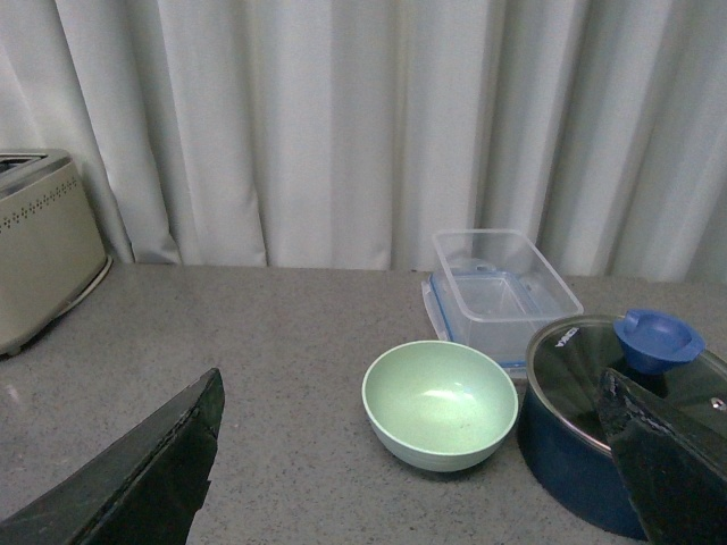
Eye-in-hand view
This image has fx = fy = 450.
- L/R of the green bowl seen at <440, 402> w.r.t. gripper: right
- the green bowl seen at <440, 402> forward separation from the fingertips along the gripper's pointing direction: 24.5 centimetres
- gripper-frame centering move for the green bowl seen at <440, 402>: right: 6.5 centimetres; down: 25.5 centimetres
